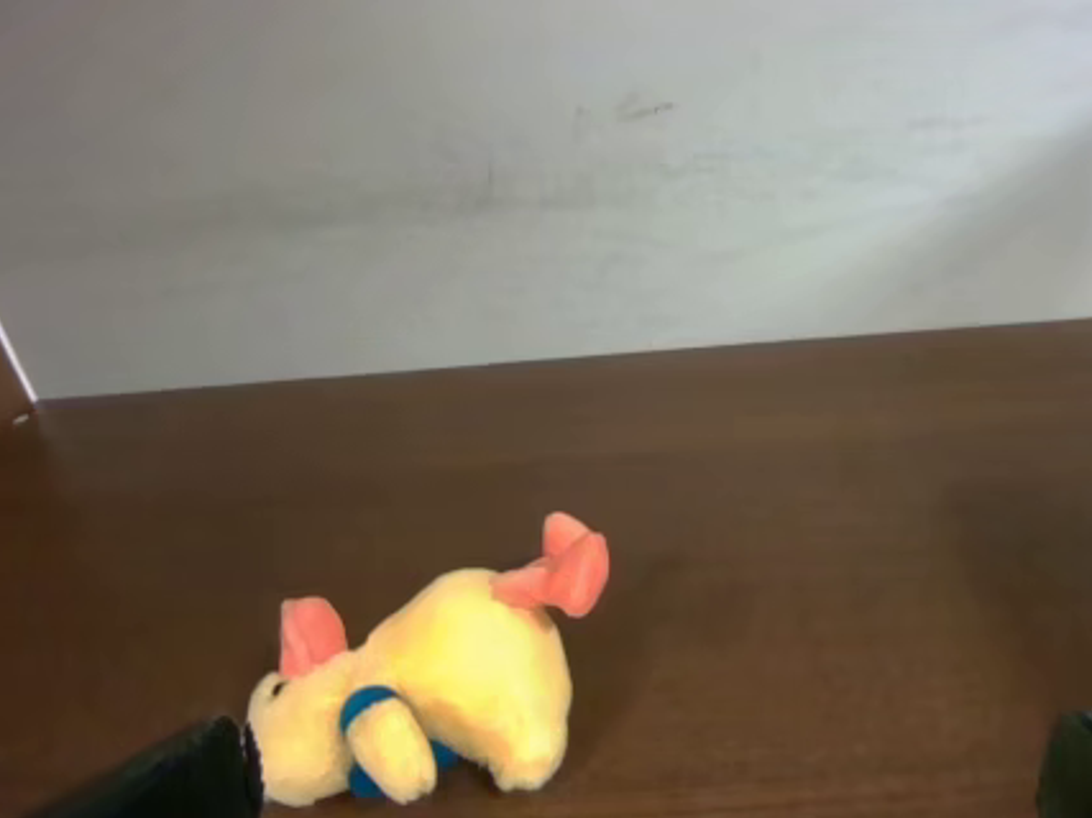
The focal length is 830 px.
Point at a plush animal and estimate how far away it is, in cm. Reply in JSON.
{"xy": [451, 691], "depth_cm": 28.3}
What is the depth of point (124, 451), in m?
0.571
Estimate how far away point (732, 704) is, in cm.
32.1
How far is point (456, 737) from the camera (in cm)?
28.8
